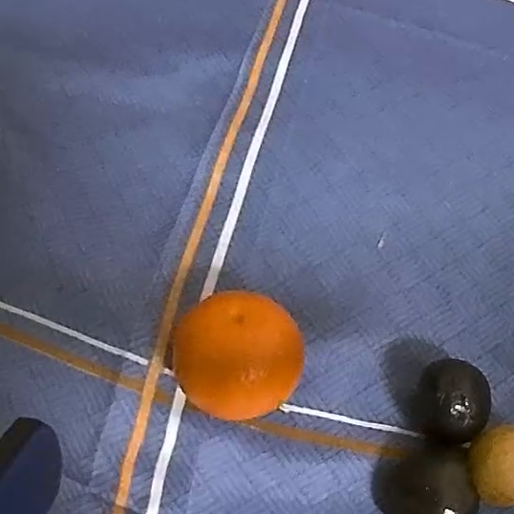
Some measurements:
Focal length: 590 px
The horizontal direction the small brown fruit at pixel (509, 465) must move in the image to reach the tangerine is left.
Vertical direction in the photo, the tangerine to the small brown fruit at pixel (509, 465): down.
